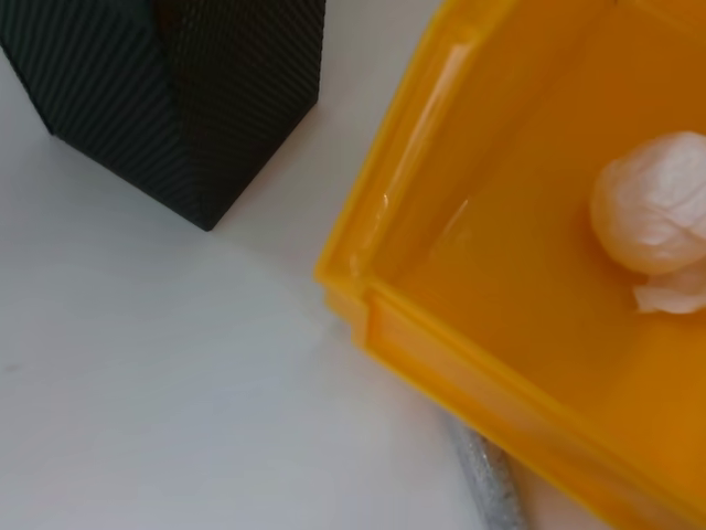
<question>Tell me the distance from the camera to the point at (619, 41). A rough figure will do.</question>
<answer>12 inches.</answer>
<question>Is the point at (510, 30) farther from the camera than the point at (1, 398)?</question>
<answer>No.</answer>
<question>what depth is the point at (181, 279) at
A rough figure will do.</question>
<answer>9 inches.</answer>
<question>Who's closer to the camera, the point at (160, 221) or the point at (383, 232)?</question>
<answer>The point at (383, 232).</answer>
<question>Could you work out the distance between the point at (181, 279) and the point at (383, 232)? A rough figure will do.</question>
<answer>4 inches.</answer>
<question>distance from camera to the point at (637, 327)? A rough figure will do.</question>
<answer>9 inches.</answer>
